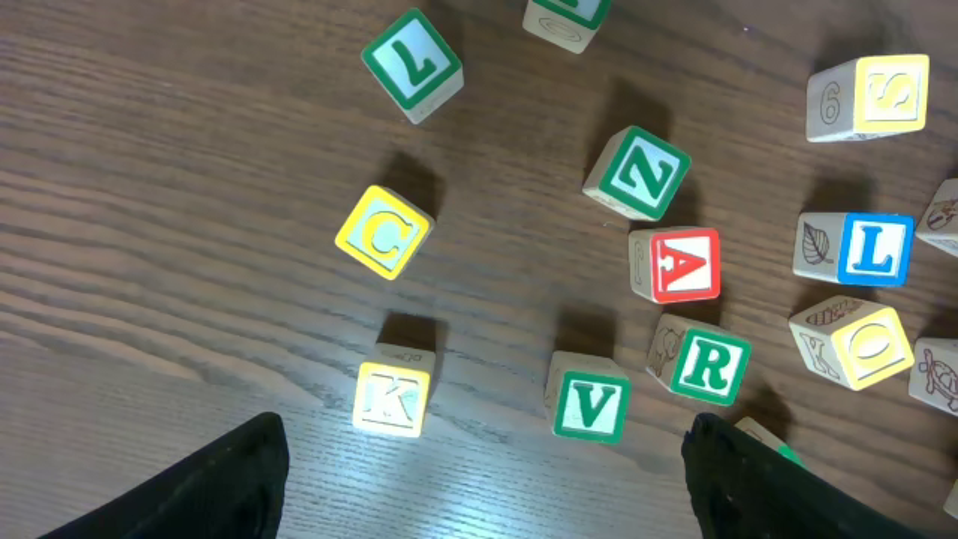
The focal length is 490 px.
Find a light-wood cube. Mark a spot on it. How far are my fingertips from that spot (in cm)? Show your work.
Where the fingertips would meet: at (477, 442), depth ~ 9.5 cm
Light-wood cube: at (846, 331), depth ~ 20.8 cm
Ahead = object depth - fingertip depth = 20.8 - 9.5 = 11.3 cm
Right of the fingertips ~ 15.8 cm
Down from the fingertips ~ -0.7 cm
Distance = sqrt(ahead**2 + right**2 + down**2) = sqrt(11.3**2 + 15.8**2 + (-0.7)**2) = 19.4 cm
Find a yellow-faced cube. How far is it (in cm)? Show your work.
Position in the image: (386, 226)
Edges: (362, 263), (404, 201)
Size in pixels = sqrt((404 - 362)**2 + (263 - 201)**2) = 75 px
True size ~ 3.1 cm
Distance = focal length * true size / size in pixels = 490 * 3.1 / 75 = 20.3 cm
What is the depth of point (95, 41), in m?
0.218
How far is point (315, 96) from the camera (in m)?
0.222
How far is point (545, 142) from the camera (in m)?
0.226
